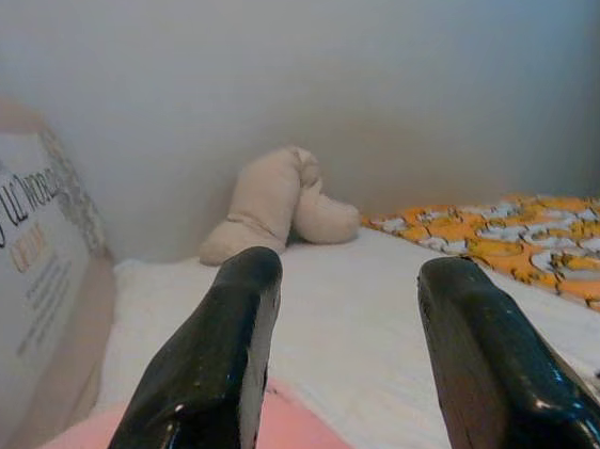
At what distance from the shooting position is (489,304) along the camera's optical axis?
0.247 ft

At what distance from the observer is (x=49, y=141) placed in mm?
1052

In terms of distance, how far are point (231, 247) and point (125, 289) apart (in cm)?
27.5

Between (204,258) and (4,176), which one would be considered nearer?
(4,176)

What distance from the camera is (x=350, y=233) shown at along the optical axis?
130.0 centimetres

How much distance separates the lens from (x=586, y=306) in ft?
2.472

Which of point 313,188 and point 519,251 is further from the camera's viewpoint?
point 313,188

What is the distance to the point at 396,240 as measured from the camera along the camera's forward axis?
128.7cm

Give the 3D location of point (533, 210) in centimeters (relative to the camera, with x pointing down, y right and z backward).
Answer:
(-4.7, 80.6, -148.6)

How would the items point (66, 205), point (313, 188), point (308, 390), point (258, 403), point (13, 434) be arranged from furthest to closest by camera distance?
point (313, 188)
point (66, 205)
point (308, 390)
point (13, 434)
point (258, 403)

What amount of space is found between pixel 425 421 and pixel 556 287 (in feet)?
1.608

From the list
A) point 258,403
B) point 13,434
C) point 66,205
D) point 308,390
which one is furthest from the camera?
point 66,205

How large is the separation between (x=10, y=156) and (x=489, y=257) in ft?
3.239

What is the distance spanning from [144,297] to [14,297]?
469 mm

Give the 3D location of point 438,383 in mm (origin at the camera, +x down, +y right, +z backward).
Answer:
(34, 29, -91)

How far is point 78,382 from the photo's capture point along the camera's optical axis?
62.9 cm

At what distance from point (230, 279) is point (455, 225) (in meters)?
1.362

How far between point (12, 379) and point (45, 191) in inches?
18.69

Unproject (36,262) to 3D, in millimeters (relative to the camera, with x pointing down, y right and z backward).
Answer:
(57, -387, -654)

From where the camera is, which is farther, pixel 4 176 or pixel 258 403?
pixel 4 176

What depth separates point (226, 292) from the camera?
0.257 ft

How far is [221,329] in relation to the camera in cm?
6.8

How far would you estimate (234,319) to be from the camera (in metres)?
0.070
